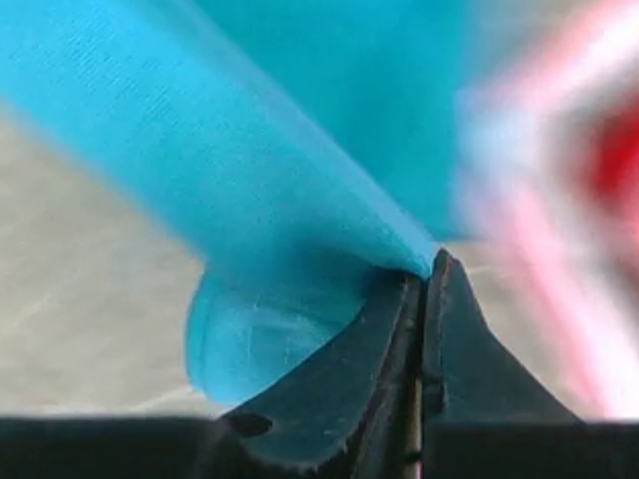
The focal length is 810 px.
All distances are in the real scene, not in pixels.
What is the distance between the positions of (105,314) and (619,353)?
29.3 cm

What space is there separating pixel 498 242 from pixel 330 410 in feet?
1.231

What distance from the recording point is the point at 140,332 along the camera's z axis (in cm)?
41.9

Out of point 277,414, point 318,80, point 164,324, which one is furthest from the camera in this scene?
point 164,324

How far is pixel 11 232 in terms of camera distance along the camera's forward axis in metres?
0.379

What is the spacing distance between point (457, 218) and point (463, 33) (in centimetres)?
10.1

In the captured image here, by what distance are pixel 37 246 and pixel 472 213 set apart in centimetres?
21.3

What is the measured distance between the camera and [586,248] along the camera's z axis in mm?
432

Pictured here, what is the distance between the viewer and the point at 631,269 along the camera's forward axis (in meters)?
0.421

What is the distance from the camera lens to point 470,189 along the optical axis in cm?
42.5

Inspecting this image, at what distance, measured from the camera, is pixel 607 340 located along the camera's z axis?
1.542ft

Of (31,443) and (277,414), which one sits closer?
(31,443)

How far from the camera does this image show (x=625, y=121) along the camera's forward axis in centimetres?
38.6

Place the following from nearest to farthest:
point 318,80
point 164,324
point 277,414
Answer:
point 277,414 < point 318,80 < point 164,324

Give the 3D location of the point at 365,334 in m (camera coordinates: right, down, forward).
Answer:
(0.006, 0.012, 0.103)

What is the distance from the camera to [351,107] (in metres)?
0.394

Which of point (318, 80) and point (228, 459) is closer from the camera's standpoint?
point (228, 459)

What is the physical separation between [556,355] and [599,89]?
0.182 metres

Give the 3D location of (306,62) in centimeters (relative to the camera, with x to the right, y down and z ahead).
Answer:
(-0.6, -8.3, 37.9)

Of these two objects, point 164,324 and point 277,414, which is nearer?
point 277,414

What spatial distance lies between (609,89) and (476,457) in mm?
404

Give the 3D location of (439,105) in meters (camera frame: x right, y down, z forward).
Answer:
(0.061, -0.069, 0.408)

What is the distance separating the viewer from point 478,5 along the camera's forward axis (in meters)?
0.397
